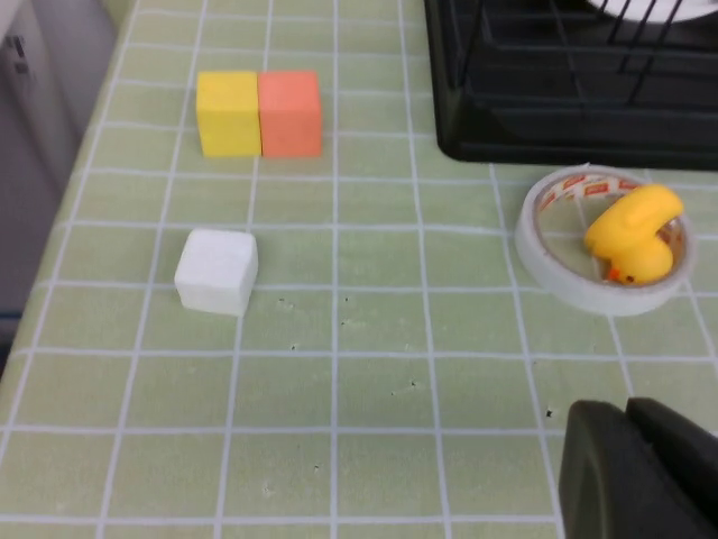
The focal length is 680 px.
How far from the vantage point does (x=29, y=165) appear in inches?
29.54

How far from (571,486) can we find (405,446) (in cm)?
21.7

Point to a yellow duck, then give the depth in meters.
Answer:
[633, 234], 0.365 meters

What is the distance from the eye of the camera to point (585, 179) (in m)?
0.416

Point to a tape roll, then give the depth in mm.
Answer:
(549, 270), 372 mm

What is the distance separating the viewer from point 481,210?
41.7 centimetres

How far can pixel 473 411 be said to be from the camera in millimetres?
333

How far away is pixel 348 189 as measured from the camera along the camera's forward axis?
0.425m

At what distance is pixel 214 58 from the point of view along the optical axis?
0.502m

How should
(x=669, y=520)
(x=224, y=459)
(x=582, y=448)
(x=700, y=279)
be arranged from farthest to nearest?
1. (x=700, y=279)
2. (x=224, y=459)
3. (x=582, y=448)
4. (x=669, y=520)

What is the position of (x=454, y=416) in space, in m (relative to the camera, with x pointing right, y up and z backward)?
(0.049, -0.067, -0.332)

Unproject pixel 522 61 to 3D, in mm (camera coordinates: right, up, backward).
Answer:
(115, 149, -467)

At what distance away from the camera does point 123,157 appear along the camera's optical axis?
0.433m

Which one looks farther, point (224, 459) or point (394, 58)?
point (394, 58)

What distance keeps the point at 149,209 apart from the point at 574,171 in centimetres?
25.8

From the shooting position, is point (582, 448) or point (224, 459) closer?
point (582, 448)

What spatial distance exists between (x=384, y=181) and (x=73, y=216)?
0.617 ft

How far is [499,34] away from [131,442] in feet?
1.227

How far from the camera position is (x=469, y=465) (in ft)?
1.038
